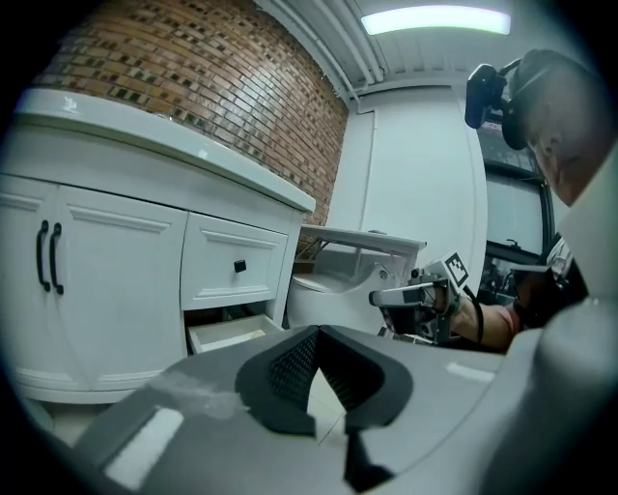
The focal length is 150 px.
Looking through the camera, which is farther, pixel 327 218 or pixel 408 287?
pixel 327 218

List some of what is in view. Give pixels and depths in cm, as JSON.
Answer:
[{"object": "open drawer", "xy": [228, 333], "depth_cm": 37.8}]

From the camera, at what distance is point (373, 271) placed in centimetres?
71.9

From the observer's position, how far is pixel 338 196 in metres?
1.409

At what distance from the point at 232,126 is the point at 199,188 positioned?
0.674 metres

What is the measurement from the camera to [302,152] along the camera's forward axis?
1.027 metres

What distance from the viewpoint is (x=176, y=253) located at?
0.241 meters

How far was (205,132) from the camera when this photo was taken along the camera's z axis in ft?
1.677

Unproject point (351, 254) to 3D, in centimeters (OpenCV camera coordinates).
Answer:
(34.4, 4.7, 124.2)

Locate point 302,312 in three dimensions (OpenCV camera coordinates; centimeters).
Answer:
(-5.0, 36.2, 79.2)

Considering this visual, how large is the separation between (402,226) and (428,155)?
2.426 feet

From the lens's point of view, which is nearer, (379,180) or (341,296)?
(341,296)

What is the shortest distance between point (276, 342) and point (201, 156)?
1.087 feet

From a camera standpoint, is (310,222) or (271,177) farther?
(310,222)

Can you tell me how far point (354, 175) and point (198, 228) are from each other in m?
1.442

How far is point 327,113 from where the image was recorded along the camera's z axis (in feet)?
3.765

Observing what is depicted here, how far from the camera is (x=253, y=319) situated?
1.473 ft

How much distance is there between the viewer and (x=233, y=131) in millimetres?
613
